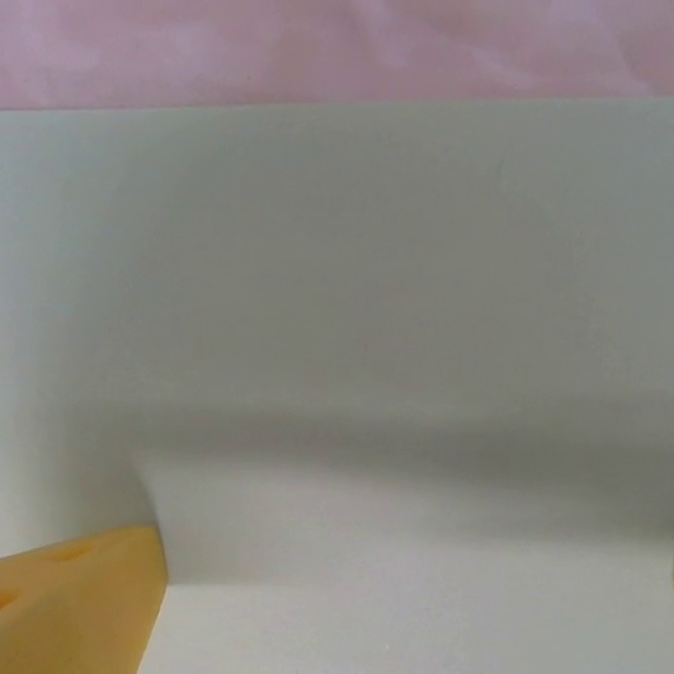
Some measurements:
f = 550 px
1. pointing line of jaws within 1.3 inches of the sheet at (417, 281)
no
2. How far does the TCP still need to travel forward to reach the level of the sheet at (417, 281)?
0.8 centimeters
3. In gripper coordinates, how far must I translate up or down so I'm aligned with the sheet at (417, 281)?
4.5 centimeters up
